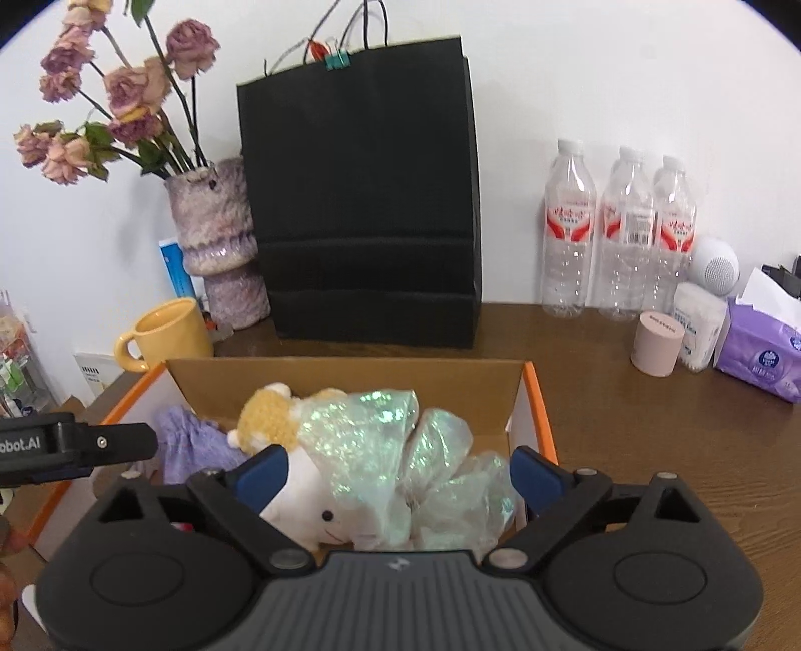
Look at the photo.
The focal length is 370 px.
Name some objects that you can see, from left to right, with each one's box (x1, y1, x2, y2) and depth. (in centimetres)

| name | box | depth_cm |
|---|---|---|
| open cardboard box | [33, 357, 557, 559] | 28.0 |
| yellow mug | [114, 298, 213, 372] | 38.1 |
| purple cloth | [156, 406, 249, 484] | 27.1 |
| flower vase | [165, 157, 270, 330] | 39.7 |
| yellow plush toy | [228, 383, 346, 456] | 25.9 |
| white plush toy | [228, 383, 350, 552] | 20.4 |
| black paper bag | [238, 38, 481, 347] | 33.3 |
| iridescent plastic bag | [298, 390, 419, 551] | 20.7 |
| iridescent plastic bag | [399, 409, 473, 508] | 21.7 |
| iridescent plastic bag | [412, 452, 516, 561] | 18.6 |
| clear plastic bottle | [541, 139, 597, 318] | 36.4 |
| clear plastic bottle | [595, 147, 655, 321] | 35.2 |
| clear plastic bottle | [642, 155, 697, 314] | 33.0 |

